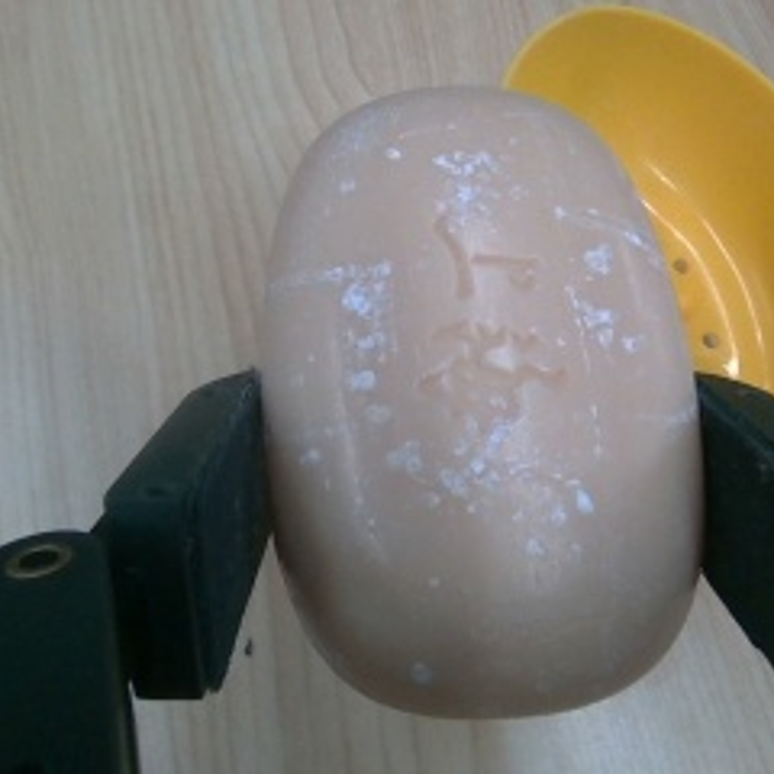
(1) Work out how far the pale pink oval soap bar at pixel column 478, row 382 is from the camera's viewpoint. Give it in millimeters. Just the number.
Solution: 75
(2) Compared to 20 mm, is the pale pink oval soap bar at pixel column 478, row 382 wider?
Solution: Yes
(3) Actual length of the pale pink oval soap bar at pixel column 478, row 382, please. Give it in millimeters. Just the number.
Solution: 75
